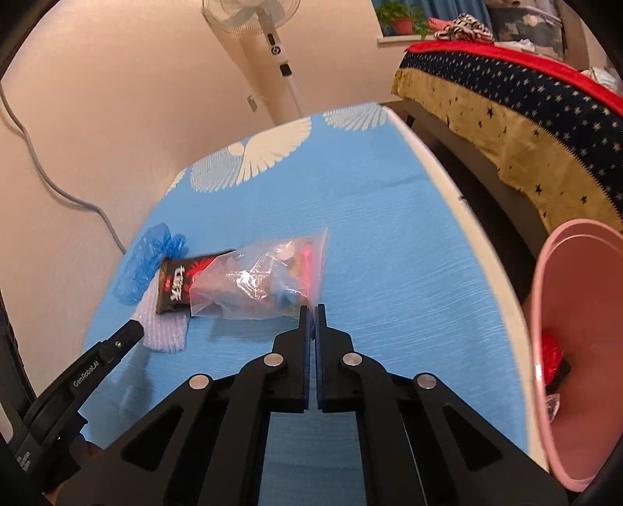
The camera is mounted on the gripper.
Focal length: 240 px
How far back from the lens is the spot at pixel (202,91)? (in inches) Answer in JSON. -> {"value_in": 23.5}
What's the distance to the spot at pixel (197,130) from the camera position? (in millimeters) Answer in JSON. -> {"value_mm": 575}
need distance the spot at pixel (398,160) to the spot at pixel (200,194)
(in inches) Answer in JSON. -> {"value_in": 12.2}
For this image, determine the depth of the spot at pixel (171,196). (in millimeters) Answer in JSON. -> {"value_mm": 404}
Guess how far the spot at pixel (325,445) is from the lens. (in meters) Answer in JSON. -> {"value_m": 0.098}
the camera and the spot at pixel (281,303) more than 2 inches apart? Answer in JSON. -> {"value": true}
